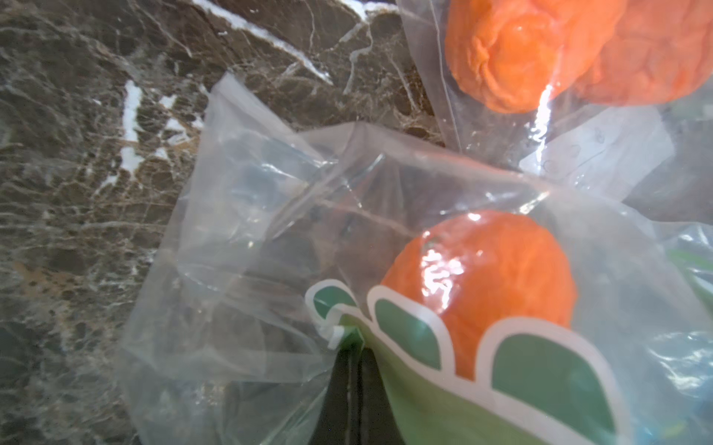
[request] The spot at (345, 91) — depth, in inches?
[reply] Around 5.3 inches.
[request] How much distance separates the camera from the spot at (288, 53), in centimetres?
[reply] Depth: 12.8 centimetres.
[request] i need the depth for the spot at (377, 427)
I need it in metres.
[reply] I'd say 0.061 metres.
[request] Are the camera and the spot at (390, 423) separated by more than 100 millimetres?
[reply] No
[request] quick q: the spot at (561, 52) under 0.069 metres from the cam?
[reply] No
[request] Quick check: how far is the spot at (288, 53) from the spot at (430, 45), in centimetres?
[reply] About 8.4 centimetres apart.
